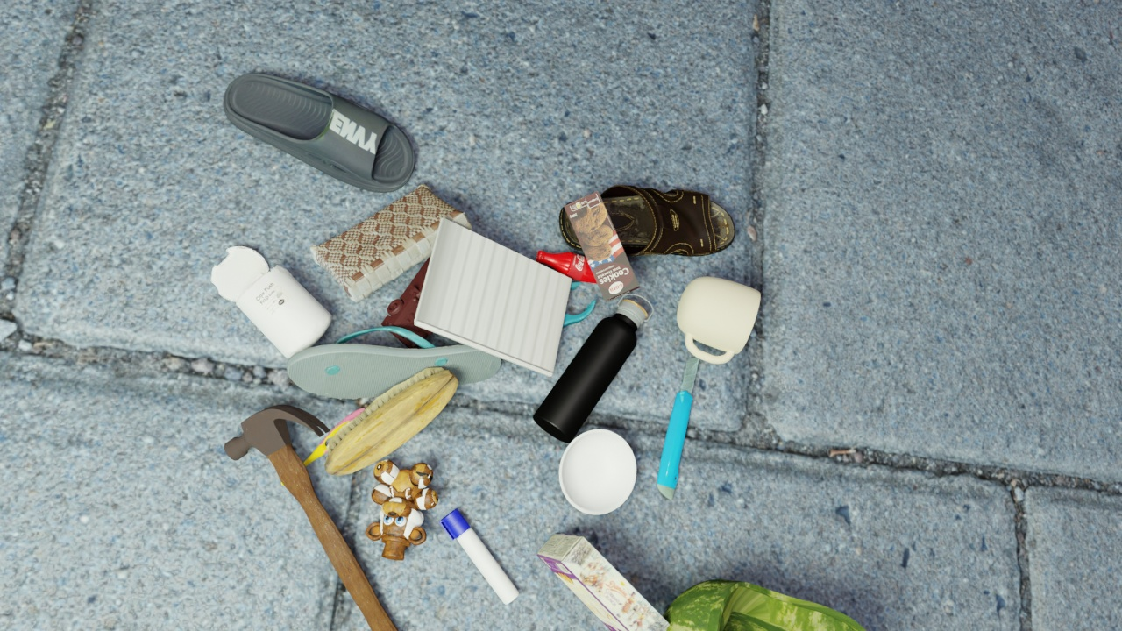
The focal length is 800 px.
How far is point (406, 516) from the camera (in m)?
0.96
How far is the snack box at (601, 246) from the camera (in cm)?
109.9
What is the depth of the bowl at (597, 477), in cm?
106.7
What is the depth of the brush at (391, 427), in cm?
100.4
